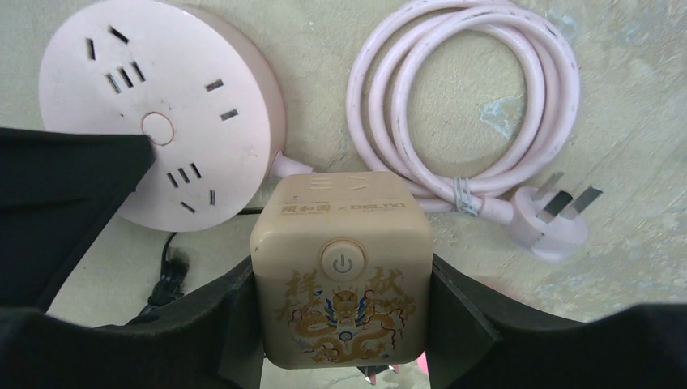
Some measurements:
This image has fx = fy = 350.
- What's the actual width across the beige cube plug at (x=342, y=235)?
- 54 millimeters
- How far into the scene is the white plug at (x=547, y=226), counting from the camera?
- 171 millimeters
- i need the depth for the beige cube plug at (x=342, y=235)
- 104 millimeters
